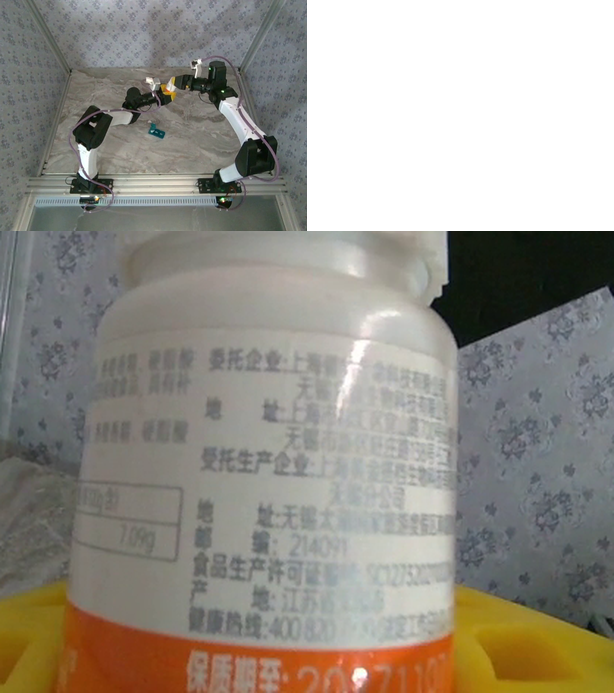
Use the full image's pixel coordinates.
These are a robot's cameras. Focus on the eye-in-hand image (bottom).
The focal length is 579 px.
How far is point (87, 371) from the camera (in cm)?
68.1
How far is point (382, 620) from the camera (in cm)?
5.2
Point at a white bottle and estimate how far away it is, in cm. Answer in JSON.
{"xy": [267, 477], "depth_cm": 5.2}
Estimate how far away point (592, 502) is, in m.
0.588
